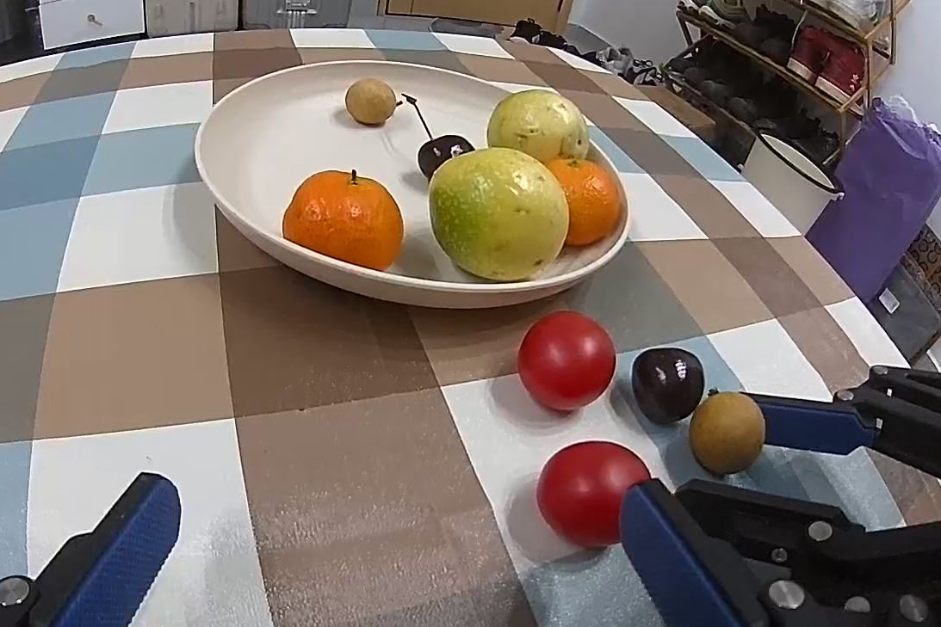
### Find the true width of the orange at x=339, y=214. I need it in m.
0.045 m or so.

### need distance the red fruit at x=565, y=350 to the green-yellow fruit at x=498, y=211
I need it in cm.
roughly 6.1 cm

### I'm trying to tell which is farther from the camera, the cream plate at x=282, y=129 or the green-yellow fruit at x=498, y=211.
It would be the cream plate.

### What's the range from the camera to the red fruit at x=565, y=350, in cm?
The camera is 17.8 cm from the red fruit at x=565, y=350.

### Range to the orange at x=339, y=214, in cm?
About 19.6 cm from the camera.

